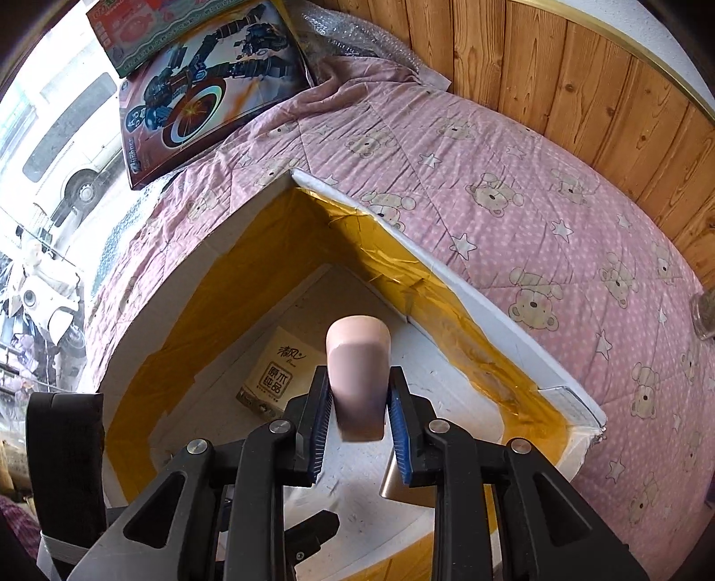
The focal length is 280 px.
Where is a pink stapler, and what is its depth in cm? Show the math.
Pixel: (360, 380)
Opposite edges: (329, 379), (389, 378)
Apparent span = sqrt((389 - 329)^2 + (379 - 378)^2) = 60 px
True span ≈ 2.3 cm
Distance = focal length * true span / apparent span = 280 * 2.3 / 60 = 10.7 cm
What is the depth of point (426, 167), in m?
0.29
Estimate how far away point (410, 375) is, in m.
0.21
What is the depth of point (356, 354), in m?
0.10
